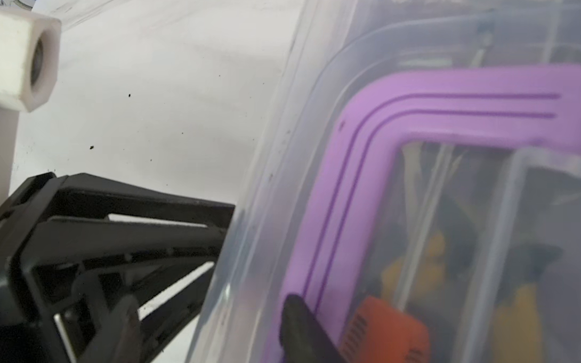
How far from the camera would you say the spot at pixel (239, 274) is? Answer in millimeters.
117mm
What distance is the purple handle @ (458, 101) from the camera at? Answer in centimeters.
9.8cm
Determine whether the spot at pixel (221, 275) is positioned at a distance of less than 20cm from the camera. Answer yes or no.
Yes
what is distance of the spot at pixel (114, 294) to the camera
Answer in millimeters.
137mm
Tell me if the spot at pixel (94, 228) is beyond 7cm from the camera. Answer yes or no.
Yes
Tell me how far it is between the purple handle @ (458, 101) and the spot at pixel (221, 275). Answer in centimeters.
8.2cm
